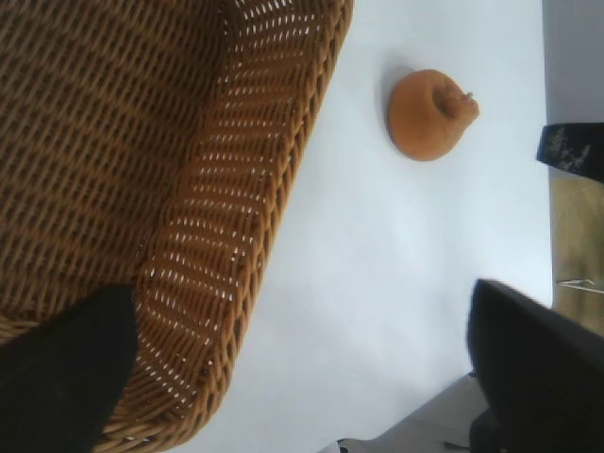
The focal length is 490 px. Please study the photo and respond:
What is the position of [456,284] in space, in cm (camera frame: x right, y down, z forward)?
(16.5, 7.9, 54.5)

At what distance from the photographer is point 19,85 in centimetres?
25.3

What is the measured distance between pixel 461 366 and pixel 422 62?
0.34 meters

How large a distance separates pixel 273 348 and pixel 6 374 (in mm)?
319

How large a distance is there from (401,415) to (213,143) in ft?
1.14

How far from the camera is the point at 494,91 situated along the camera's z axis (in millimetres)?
572

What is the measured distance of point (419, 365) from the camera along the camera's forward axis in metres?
0.51

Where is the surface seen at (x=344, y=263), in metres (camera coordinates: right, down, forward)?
(0.033, 0.044, 0.430)

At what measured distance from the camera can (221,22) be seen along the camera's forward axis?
1.066ft

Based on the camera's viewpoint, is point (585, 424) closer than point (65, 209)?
Yes

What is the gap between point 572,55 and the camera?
2.232ft

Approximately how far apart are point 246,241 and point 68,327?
16.8 centimetres

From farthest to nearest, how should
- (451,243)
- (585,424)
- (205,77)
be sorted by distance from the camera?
(451,243), (205,77), (585,424)

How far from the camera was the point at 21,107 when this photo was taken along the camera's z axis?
0.26 metres

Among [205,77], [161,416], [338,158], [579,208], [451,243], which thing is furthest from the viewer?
[579,208]

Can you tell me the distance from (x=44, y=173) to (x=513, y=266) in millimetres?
552

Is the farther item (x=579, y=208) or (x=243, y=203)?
(x=579, y=208)

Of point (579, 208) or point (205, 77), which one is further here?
point (579, 208)

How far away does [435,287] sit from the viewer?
1.704ft

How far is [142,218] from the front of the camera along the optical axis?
29.8 cm

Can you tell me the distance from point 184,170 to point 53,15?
0.11m

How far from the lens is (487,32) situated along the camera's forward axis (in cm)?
55.5

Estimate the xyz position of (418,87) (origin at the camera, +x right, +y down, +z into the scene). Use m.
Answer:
(0.098, -0.113, 0.436)
